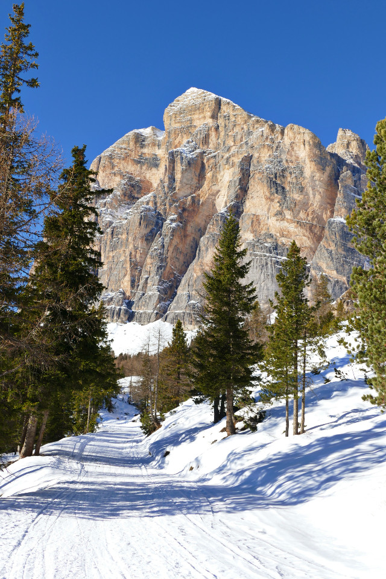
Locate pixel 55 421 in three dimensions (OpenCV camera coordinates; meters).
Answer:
(-12.63, 12.13, 32.88)

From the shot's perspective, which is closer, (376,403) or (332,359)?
(376,403)

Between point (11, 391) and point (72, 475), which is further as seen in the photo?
point (72, 475)

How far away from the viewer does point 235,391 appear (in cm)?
2133

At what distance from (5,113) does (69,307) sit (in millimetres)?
6280

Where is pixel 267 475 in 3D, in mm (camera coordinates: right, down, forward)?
(2472, 6175, 11852)

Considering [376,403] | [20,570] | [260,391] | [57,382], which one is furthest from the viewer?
[260,391]

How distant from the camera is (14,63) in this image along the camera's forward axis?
34.1 feet

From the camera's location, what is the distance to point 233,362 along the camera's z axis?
755 inches

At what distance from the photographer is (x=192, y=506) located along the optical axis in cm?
868

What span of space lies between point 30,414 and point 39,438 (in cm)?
799

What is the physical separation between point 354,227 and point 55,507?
10.8 meters

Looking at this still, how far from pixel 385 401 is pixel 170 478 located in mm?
9566

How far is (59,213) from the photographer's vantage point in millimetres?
9602

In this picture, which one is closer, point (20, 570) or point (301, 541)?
point (20, 570)

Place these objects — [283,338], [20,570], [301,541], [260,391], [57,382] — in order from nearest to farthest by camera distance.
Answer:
[20,570] → [301,541] → [57,382] → [283,338] → [260,391]

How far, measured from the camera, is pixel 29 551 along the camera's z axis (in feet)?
17.7

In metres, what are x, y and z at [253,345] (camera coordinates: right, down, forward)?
(3.35, 3.15, 19.92)

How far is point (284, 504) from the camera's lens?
921 cm

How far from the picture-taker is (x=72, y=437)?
94.5 ft

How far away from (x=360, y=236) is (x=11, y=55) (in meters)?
11.4

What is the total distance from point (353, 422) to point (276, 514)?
33.8ft

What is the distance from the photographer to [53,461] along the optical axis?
17.1m
